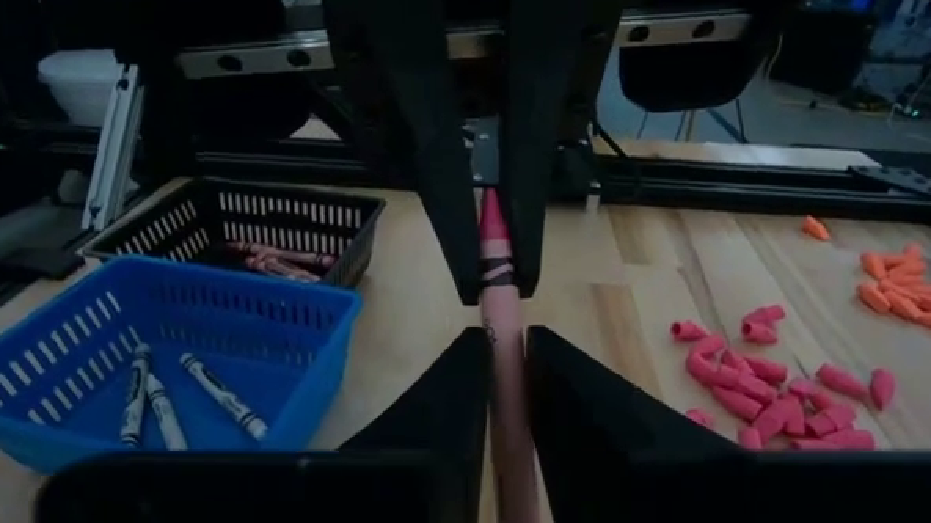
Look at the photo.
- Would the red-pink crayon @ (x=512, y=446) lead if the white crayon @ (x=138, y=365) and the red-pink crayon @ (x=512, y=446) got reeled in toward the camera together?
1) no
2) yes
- 2
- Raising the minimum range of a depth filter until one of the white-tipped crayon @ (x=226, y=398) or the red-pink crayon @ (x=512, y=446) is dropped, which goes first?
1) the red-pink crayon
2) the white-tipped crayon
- 1
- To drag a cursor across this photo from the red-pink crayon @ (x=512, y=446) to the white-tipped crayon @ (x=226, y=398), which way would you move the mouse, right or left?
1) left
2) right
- 1
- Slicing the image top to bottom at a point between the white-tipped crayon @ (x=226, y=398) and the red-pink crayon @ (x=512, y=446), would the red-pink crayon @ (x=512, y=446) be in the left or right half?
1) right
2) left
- 1
